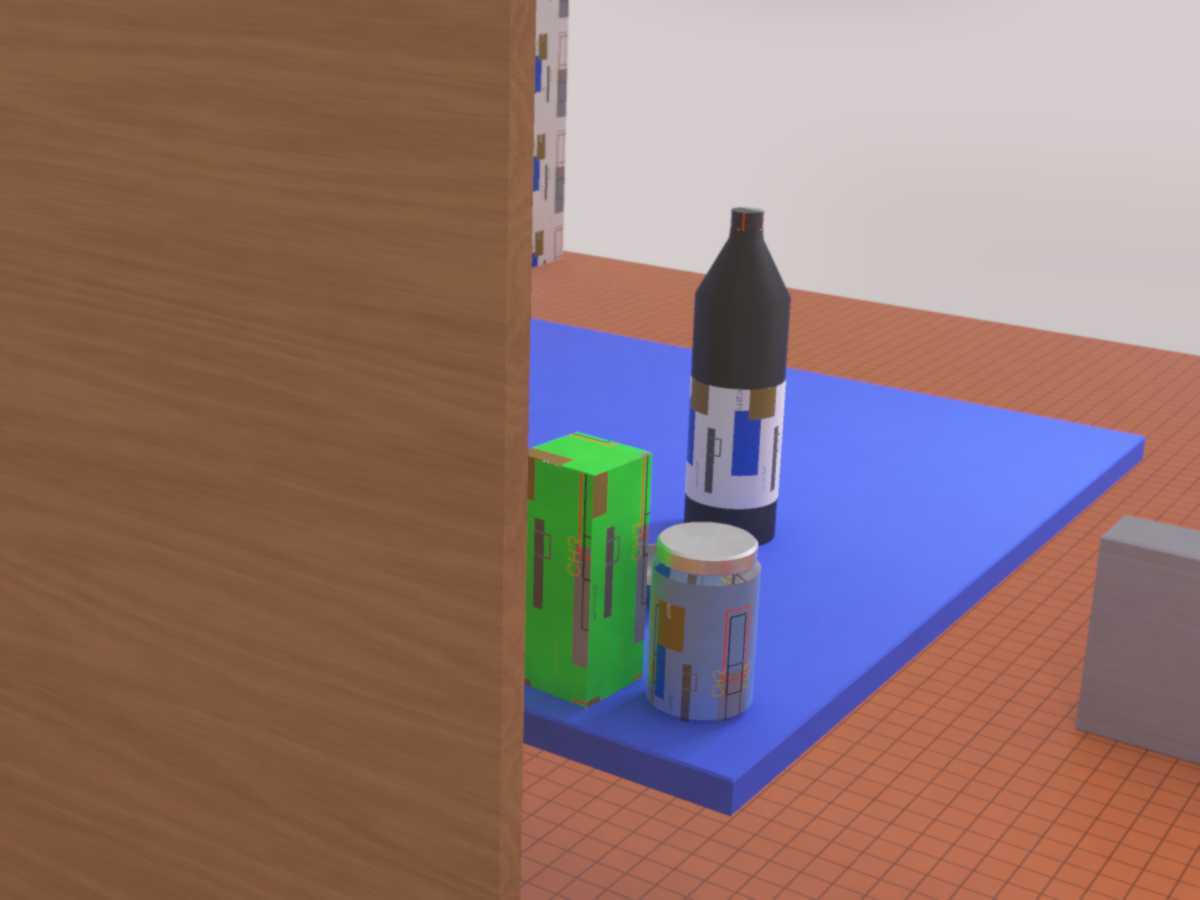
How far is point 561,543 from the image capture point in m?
1.228

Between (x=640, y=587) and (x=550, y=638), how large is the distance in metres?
0.079

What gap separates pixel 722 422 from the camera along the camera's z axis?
5.026 ft

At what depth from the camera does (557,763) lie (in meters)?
2.857

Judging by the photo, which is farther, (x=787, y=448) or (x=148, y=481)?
(x=787, y=448)

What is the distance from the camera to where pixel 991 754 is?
9.626 ft

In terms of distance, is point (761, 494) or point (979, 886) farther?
point (979, 886)

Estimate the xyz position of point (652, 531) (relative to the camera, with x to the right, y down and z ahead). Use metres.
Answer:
(0.050, 0.078, 1.604)

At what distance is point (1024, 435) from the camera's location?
1932mm

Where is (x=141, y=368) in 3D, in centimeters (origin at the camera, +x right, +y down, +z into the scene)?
(-26.2, -4.7, 95.8)

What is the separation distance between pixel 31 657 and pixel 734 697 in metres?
0.491

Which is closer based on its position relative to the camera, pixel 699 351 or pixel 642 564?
pixel 642 564

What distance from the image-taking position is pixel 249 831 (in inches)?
39.71

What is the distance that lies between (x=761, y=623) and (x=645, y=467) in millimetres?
236

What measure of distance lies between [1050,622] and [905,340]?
7.625 feet

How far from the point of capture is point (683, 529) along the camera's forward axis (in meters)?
1.243

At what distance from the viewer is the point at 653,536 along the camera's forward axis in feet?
5.223
